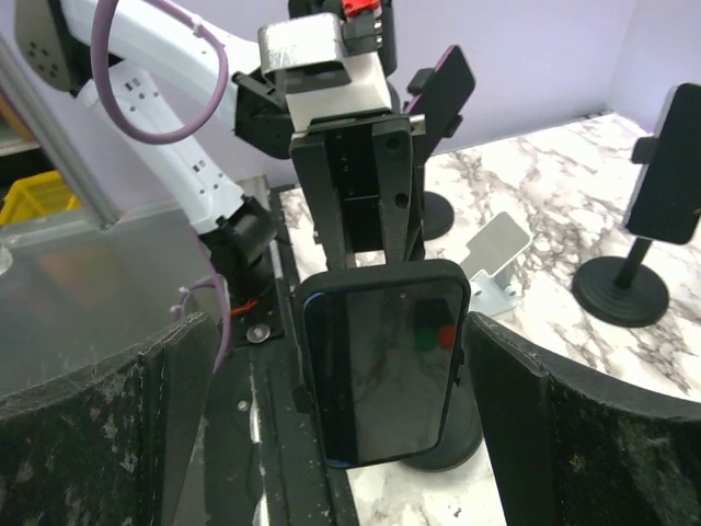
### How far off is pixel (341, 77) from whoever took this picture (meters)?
0.226 meters

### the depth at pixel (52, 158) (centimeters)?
68.6 centimeters

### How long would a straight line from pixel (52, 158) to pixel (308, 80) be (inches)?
25.9 inches

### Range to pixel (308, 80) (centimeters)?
22.6 centimeters

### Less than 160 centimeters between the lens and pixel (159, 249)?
Yes

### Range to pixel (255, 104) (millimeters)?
345 millimeters

